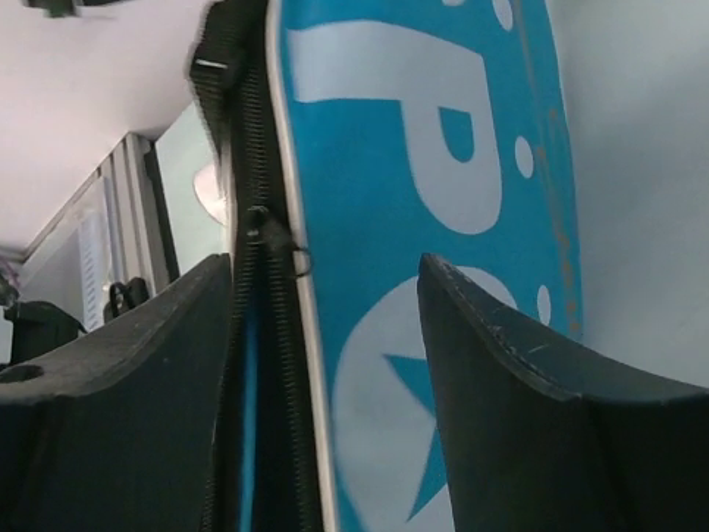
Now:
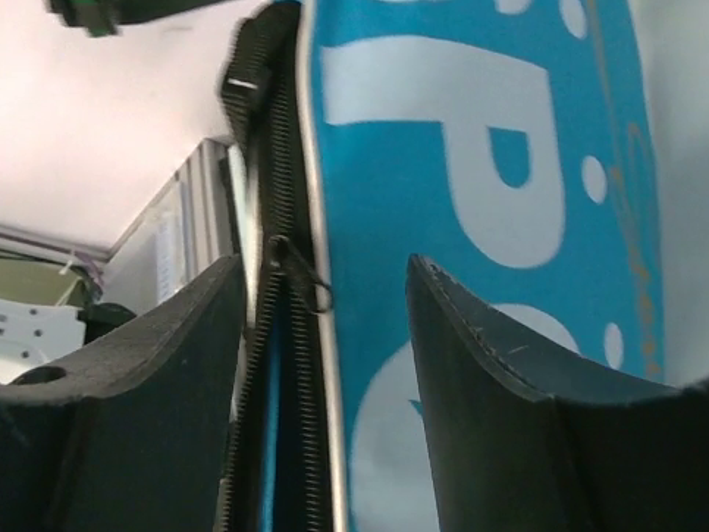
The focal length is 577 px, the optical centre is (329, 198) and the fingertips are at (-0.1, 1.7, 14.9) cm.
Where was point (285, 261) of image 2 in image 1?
[263, 230]
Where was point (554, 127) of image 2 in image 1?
[491, 109]
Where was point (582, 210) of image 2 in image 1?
[515, 184]
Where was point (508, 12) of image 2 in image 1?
[451, 4]
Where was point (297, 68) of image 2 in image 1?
[267, 49]
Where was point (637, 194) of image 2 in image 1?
[558, 171]
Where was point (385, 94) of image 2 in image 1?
[349, 75]
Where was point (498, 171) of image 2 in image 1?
[448, 147]
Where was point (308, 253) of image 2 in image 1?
[285, 222]
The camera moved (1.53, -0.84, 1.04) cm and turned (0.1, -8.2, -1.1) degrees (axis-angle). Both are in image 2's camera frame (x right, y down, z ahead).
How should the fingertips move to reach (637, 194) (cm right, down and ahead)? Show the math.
Same point in image 1: (558, 171)
Lens distortion: small, but the parallax is too slight for a reliable depth
Depth by eye ≈ 25.8 cm
Right of the camera = (x - centre x) · depth / focal length = (637 - 329) · 25.8 / 577 = 13.8 cm
Down from the camera = (y - centre y) · depth / focal length = (194 - 198) · 25.8 / 577 = -0.2 cm
From the fingertips = (right, down, depth) - fingertips = (13.8, -0.2, 25.8) - (-0.1, 1.7, 14.9) = (13.9, -1.9, 10.9) cm
Would closing now pinch that exact spot? no
